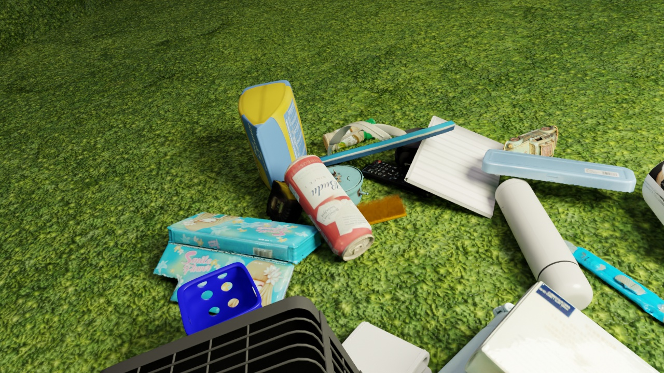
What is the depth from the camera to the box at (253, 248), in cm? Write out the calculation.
Edge pixels: (168, 236), (320, 243)
Real span across the line of sight ≈ 22.6 cm
Apparent span = √((320 - 168)² + (243 - 236)²) = 152 px
Focal length ≈ 480 px
Depth = focal length × real span / apparent span = 480 × 22.6 / 152 = 71.4 cm
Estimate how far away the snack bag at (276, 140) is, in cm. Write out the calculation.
Edge pixels: (254, 85), (282, 181)
Real span across the line of sight ≈ 18.4 cm
Apparent span = √((282 - 254)² + (181 - 85)²) = 100 px
Depth = focal length × real span / apparent span = 480 × 18.4 / 100 = 88.3 cm
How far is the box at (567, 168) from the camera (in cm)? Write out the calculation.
Edge pixels: (482, 160), (635, 181)
Real span across the line of sight ≈ 23.9 cm
Apparent span = √((635 - 482)² + (181 - 160)²) = 154 px
Depth = focal length × real span / apparent span = 480 × 23.9 / 154 = 74.5 cm
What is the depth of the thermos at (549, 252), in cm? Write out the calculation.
Edge pixels: (503, 182), (581, 309)
Real span across the line of sight ≈ 20.0 cm
Apparent span = √((581 - 503)² + (309 - 182)²) = 149 px
Depth = focal length × real span / apparent span = 480 × 20.0 / 149 = 64.4 cm
